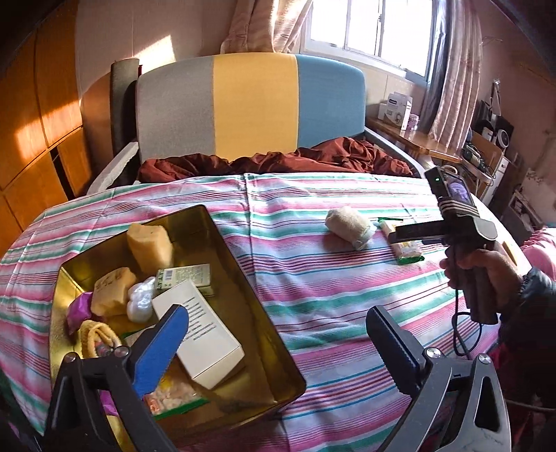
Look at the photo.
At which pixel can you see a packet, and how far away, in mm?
column 405, row 247, 311 millimeters

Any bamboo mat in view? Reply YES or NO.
NO

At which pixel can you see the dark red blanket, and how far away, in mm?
column 278, row 160, 483 millimeters

